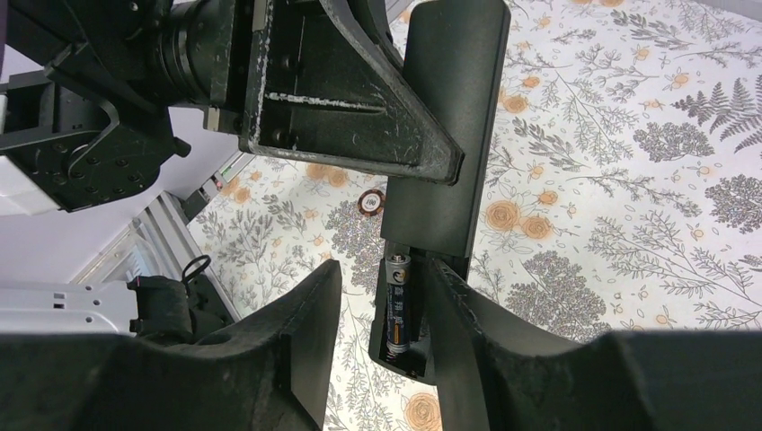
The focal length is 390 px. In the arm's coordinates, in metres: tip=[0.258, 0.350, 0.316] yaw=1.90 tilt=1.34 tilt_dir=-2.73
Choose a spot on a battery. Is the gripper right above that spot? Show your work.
Battery: pixel (398, 262)
Going straight down, the gripper lands at: (387, 272)
Gap right in the picture: about 0.004 m
Gap up in the picture: about 0.004 m
Picture right, in the arm's axes = (cos(yaw), sin(yaw)) = (cos(1.90), sin(1.90)) = (-0.323, 0.946)
Picture up, in the arm's axes = (-sin(yaw), cos(yaw)) = (-0.946, -0.323)
Move = gap right * picture right + gap up * picture up = 0.004 * (-0.323, 0.946) + 0.004 * (-0.946, -0.323) = (-0.005, 0.002) m
Goal = tip + move = (0.258, 0.350) + (-0.005, 0.002) = (0.253, 0.352) m
Distance to move = sqrt((-0.005)^2 + 0.002^2) = 0.005 m
Lined up (within 0.02 m)? 0.005 < 0.02, so yes
